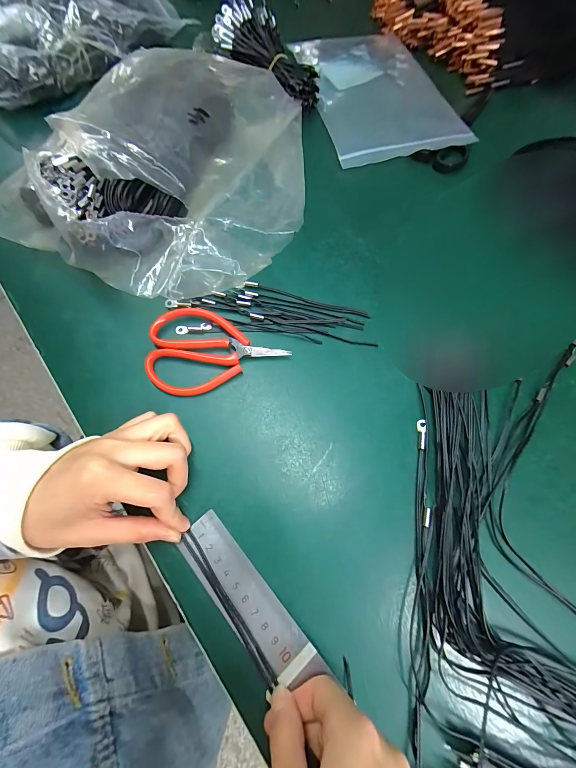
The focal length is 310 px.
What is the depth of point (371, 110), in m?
0.364
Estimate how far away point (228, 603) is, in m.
0.200
